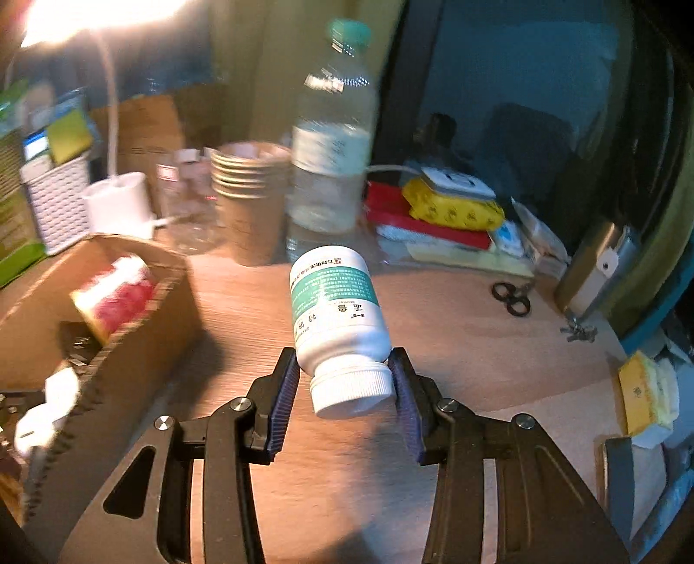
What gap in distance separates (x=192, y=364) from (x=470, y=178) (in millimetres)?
388

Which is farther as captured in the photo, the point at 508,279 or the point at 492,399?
the point at 508,279

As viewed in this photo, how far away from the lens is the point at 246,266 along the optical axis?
259 millimetres

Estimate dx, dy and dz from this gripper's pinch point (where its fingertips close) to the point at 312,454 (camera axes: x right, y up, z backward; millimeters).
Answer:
(-20, -68, -11)

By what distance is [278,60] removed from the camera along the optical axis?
0.259 metres

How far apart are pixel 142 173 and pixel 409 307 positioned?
35.5cm

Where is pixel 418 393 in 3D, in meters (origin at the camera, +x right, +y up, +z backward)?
(0.026, -0.038, -0.084)

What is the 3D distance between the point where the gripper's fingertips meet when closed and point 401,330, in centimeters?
11.1

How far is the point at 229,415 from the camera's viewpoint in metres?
0.069

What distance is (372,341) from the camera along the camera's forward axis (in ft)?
0.337

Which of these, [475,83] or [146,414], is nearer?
[146,414]

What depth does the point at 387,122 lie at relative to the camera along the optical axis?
37.4 centimetres

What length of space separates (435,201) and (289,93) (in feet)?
0.798

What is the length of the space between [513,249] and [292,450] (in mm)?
394

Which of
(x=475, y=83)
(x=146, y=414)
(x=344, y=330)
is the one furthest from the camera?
(x=475, y=83)

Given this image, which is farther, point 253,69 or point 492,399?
point 253,69

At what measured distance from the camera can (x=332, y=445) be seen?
146 millimetres

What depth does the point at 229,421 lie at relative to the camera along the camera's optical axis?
67 mm

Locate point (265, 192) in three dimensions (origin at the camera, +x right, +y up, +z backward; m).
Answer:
(-0.064, 0.075, -0.205)

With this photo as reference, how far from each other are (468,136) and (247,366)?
0.535 metres

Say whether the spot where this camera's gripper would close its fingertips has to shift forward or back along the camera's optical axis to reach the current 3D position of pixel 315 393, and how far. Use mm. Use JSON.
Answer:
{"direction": "back", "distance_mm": 33}

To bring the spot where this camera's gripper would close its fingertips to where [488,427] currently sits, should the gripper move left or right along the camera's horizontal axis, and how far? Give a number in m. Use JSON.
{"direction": "right", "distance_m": 0.045}

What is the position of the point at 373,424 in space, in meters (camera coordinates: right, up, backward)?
(0.020, -0.094, -0.161)

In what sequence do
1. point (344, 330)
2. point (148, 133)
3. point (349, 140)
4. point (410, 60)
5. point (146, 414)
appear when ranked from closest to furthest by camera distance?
point (344, 330) → point (146, 414) → point (349, 140) → point (148, 133) → point (410, 60)

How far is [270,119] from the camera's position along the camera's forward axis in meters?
0.317

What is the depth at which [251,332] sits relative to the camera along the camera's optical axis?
202 mm

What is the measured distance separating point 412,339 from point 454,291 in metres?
0.097
